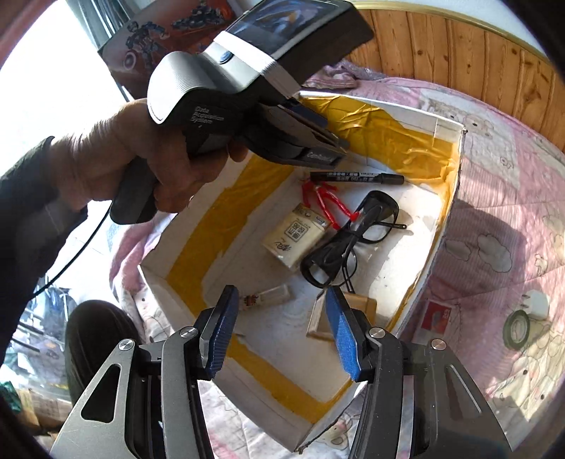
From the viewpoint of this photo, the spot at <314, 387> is nineteen centimetres away.
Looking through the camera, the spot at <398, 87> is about thirty-nine centimetres away.
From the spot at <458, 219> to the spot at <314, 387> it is twenty-seven centimetres.
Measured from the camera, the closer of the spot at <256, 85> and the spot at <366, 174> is the spot at <256, 85>.
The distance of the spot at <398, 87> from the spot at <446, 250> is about forty-three centimetres.
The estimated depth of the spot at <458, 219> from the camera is twenty-two centimetres.
